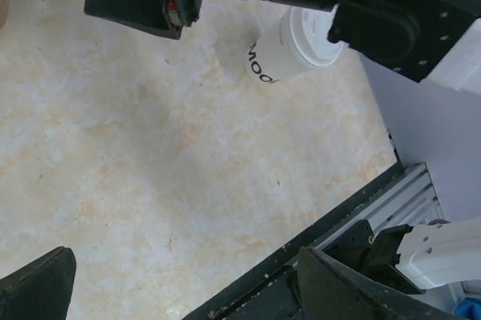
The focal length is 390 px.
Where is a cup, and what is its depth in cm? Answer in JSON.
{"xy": [292, 50], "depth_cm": 47.4}
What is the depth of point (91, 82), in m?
0.46
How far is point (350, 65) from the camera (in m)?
0.68
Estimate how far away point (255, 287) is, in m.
0.56
